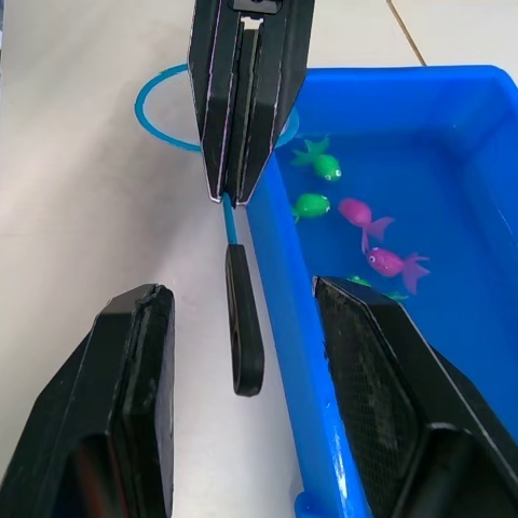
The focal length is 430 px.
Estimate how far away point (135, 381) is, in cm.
6.2
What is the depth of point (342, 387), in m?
0.08
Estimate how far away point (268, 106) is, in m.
0.12
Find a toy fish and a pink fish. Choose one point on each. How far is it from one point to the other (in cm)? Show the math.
Toy fish: pixel (327, 167), depth ≈ 29.0 cm
Pink fish: pixel (384, 261), depth ≈ 26.7 cm
Gap in the image plane ≈ 7.1 cm
Depth gap = 29.0 - 26.7 = 2.3 cm
Straight-line distance = √(gap in the image plane² + depth gap²) = √(7.1² + 2.3²) = 7.5 cm
